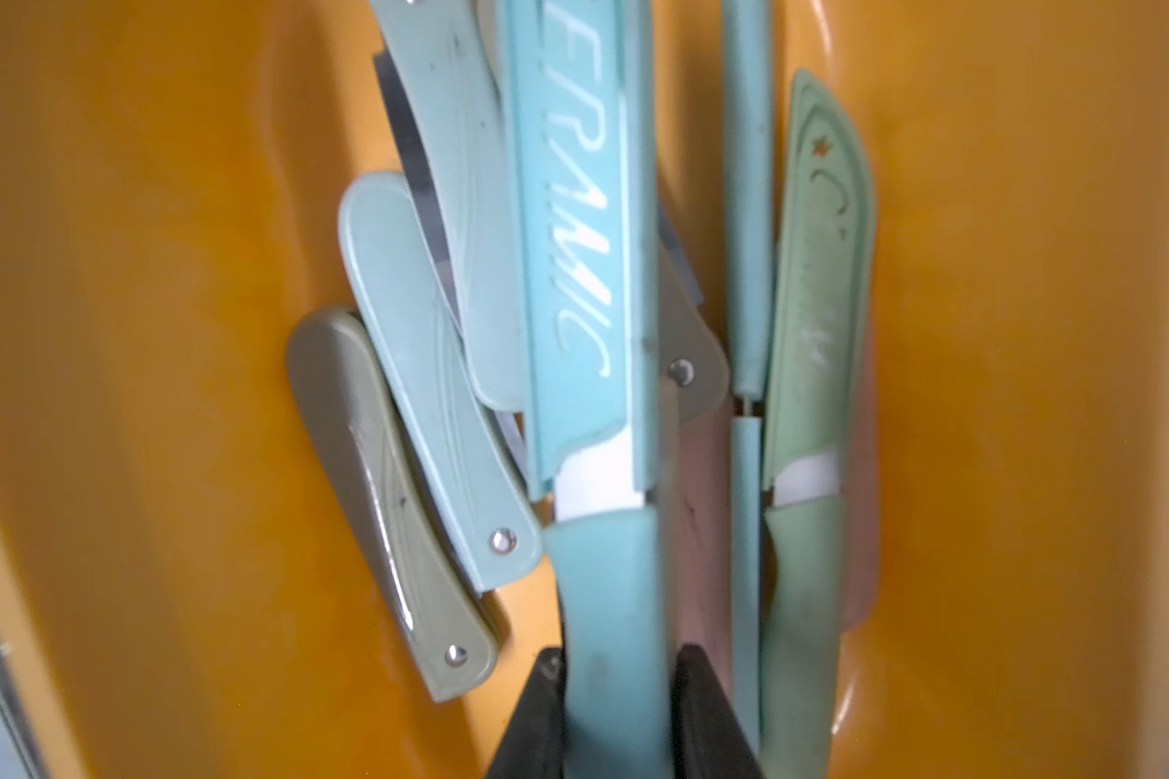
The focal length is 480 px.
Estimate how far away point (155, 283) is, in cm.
8.7
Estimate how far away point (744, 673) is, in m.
0.122
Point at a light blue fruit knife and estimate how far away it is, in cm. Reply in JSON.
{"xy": [573, 20], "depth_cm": 6.2}
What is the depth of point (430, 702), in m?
0.135
